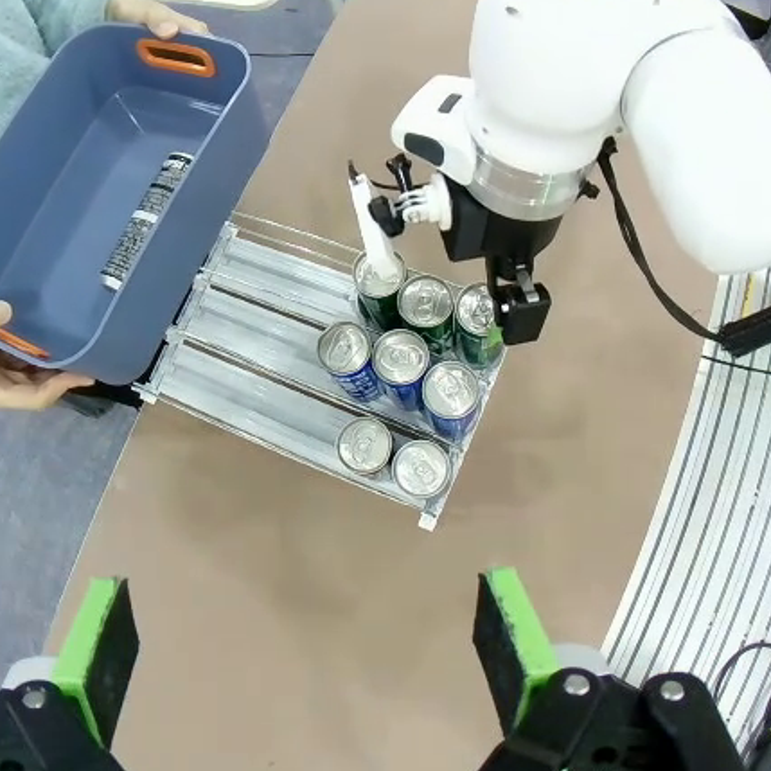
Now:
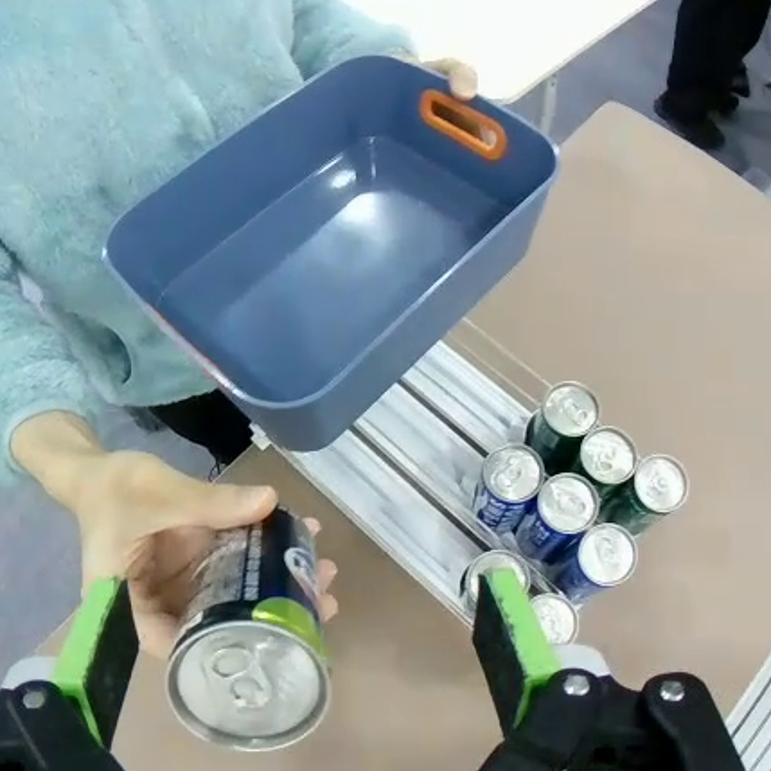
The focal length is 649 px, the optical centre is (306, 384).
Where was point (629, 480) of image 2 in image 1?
[451, 316]
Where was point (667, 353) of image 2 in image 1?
hidden
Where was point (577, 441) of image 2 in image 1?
[393, 298]
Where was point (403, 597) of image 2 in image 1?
[312, 486]
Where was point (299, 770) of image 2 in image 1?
[283, 667]
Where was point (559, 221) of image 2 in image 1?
[347, 97]
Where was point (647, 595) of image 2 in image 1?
[535, 408]
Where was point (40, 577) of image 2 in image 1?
[58, 588]
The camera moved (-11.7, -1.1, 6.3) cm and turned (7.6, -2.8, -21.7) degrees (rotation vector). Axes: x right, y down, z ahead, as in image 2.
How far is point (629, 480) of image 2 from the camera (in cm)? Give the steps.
Match in image 1: (451, 316)
Lens distortion: too large to triangulate
Estimated depth ≈ 50.5 cm
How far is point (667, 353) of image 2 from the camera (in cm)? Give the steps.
Match in image 1: hidden, so can't triangulate
Estimated depth ≈ 68.6 cm
